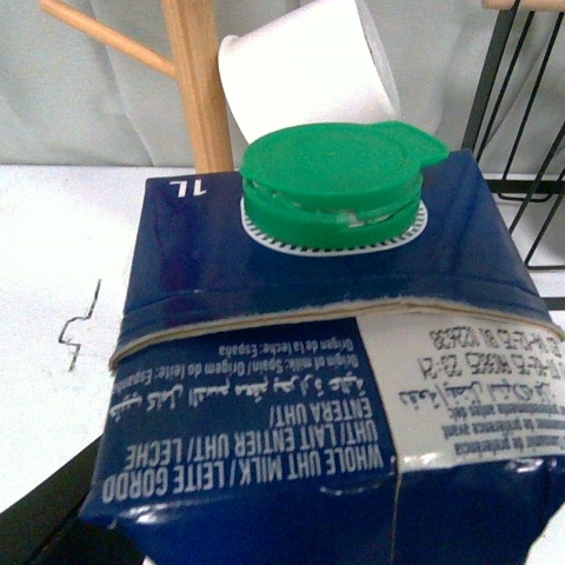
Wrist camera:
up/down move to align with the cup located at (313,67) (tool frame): 5.2 centimeters up.
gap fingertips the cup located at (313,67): 15.0 centimeters.
